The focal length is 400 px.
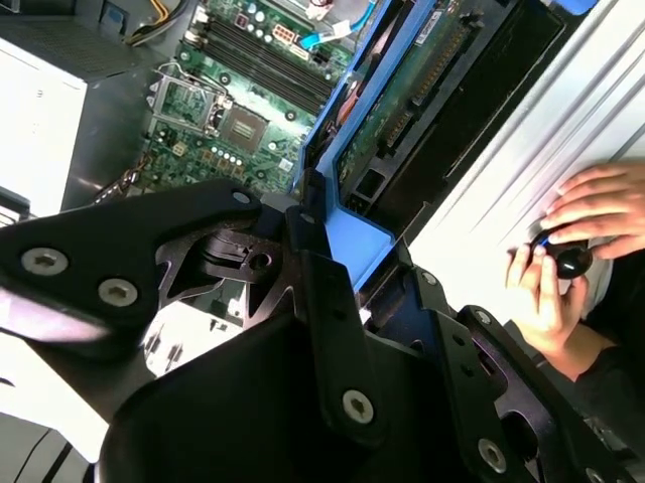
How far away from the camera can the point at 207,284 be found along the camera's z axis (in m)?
0.107

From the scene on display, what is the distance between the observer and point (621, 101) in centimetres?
40.6

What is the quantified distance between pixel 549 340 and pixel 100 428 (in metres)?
0.561

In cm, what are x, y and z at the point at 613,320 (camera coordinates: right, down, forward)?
(49.8, 13.8, 67.2)

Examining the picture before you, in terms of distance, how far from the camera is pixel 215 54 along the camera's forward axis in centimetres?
38.6

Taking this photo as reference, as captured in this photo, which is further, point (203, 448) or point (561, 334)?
point (561, 334)

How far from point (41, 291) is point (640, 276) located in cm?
79.5

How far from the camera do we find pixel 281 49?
0.382 m

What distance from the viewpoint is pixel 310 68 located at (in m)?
0.390

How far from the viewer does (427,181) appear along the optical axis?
0.136 m

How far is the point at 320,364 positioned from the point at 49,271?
48mm

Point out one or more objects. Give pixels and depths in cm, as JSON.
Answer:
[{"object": "disk", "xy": [399, 112], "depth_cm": 13.2}]

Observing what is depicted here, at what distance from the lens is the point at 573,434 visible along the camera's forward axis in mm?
89

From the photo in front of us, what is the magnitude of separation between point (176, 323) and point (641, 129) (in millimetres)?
620

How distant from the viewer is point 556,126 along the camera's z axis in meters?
0.422

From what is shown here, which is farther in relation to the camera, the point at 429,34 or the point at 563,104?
the point at 563,104

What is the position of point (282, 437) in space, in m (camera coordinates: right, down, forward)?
(-0.006, 0.031, 0.063)
